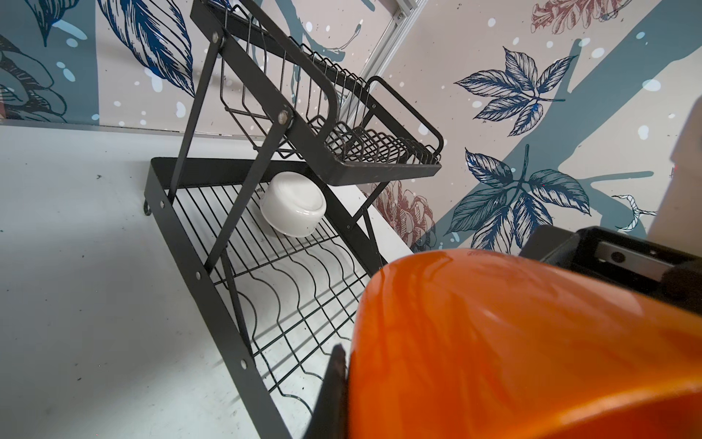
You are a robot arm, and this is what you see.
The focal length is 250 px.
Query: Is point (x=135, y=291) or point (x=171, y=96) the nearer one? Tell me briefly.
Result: The closer one is point (x=135, y=291).
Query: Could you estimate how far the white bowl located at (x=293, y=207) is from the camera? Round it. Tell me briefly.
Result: Depth: 39 cm.
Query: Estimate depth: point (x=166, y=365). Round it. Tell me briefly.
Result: Its depth is about 24 cm.
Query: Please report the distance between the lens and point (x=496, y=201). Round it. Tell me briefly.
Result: Approximately 61 cm.
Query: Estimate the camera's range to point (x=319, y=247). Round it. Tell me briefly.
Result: Somewhere near 46 cm.
